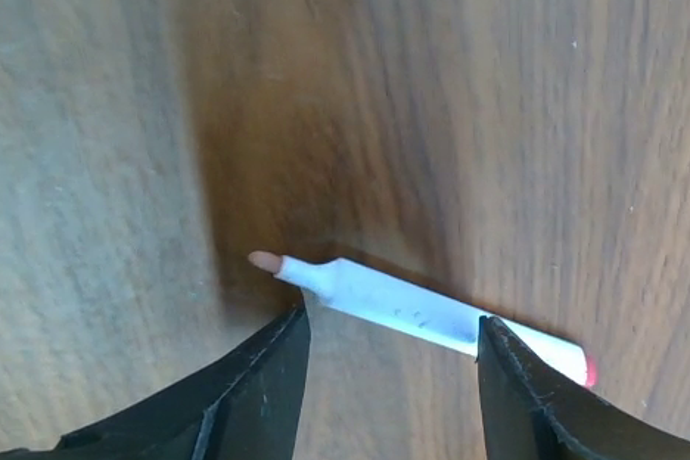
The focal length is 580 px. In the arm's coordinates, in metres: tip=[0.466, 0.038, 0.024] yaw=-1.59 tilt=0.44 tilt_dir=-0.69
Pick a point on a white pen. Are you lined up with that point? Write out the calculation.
White pen: pixel (351, 289)
Going straight down, the gripper lands at: (385, 318)
Gap right in the picture ~ -0.008 m
Gap up in the picture ~ 0.011 m
Picture right, in the arm's axes = (cos(yaw), sin(yaw)) = (cos(-1.59), sin(-1.59)) = (-0.019, -1.000)
Picture up, in the arm's axes = (-sin(yaw), cos(yaw)) = (1.000, -0.019)
Move = gap right * picture right + gap up * picture up = -0.008 * (-0.019, -1.000) + 0.011 * (1.000, -0.019) = (0.011, 0.008) m
Target = tip + move = (0.466, 0.038) + (0.011, 0.008) = (0.477, 0.046) m
Length of the move = sqrt(0.011**2 + 0.008**2) = 0.014 m
Lined up (within 0.02 m)? 0.014 < 0.02, so yes
